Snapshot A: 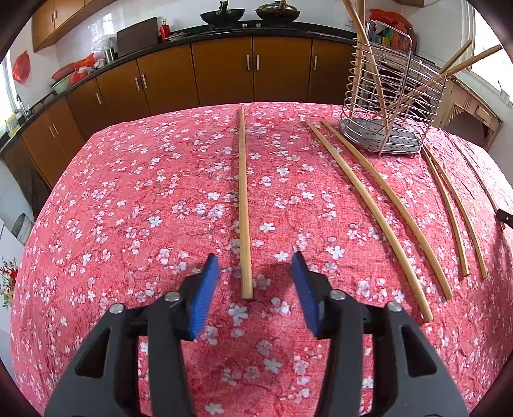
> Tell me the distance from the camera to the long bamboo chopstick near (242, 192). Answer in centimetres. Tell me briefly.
I'd estimate 16 cm.
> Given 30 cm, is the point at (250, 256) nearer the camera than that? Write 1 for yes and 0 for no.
1
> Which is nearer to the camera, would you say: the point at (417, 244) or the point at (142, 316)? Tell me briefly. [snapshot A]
The point at (142, 316) is closer to the camera.
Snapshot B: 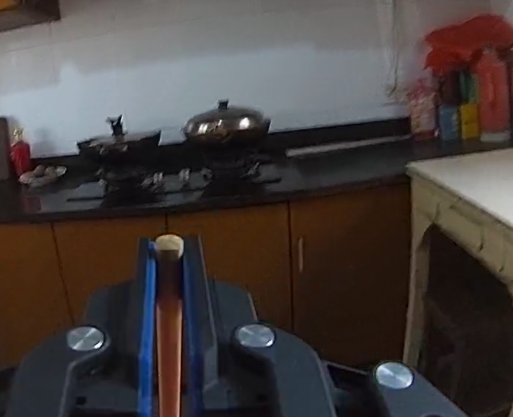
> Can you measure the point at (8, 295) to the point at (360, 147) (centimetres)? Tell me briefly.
Looks like 141 cm.
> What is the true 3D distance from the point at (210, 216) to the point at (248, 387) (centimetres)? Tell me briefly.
About 125 cm, straight-line.
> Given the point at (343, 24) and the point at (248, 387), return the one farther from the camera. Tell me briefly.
The point at (343, 24), by depth.
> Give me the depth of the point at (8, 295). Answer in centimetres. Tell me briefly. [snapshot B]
Estimated at 135 cm.
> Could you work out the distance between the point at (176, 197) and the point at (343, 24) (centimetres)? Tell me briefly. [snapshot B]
~101 cm
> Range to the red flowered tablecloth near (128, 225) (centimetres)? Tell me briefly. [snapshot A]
Close to 14 cm.
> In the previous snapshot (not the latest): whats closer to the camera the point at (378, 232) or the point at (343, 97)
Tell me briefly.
The point at (378, 232).
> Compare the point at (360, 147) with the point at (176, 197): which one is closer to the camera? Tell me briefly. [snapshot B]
The point at (176, 197), it seems.
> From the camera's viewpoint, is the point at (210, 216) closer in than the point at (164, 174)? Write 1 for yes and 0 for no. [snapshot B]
1
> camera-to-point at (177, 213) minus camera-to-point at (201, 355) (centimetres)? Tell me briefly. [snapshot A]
The point at (177, 213) is 6 cm farther back.
